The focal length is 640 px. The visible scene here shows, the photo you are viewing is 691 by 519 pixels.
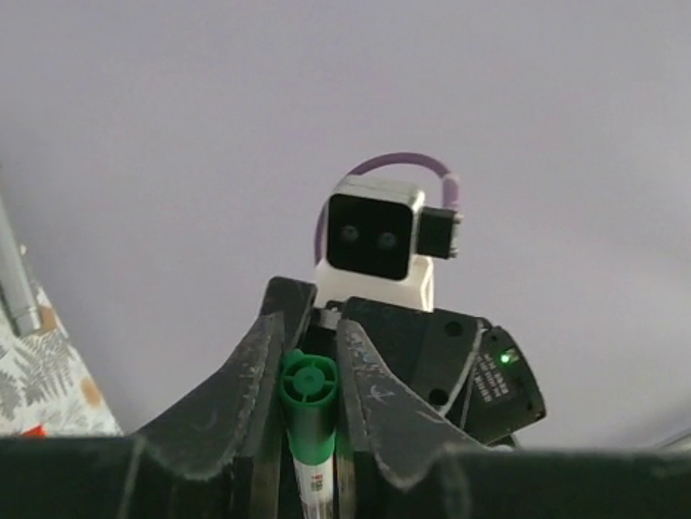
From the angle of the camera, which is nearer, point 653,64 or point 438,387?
point 438,387

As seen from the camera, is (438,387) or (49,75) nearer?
(438,387)

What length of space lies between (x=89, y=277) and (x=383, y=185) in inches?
24.53

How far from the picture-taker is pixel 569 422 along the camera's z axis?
87.8 centimetres

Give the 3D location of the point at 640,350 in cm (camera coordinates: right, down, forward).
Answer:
(39.6, 12.2, 87.1)

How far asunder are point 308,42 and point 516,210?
343mm

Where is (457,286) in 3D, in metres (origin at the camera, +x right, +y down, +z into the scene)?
(0.146, 0.036, 0.840)

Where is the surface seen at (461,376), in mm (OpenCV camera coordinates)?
(45, 46, 252)

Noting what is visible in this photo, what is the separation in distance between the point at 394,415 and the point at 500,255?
2.551 ft

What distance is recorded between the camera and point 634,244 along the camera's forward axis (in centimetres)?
85.0

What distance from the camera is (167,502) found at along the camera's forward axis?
0.041 meters

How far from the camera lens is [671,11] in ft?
2.670

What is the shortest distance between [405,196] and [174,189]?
574 millimetres

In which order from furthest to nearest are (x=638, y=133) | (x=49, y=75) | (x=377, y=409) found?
1. (x=638, y=133)
2. (x=49, y=75)
3. (x=377, y=409)

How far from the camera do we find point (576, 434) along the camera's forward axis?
883 mm

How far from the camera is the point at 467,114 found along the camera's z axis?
815 mm

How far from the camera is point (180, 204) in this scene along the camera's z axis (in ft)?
2.649

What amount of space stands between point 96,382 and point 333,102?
47.9 cm

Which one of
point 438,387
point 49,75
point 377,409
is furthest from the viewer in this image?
point 49,75

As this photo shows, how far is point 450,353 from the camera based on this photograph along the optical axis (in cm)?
25.5

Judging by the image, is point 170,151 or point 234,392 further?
point 170,151

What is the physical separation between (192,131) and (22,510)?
2.642ft

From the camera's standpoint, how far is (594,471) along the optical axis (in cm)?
3.3
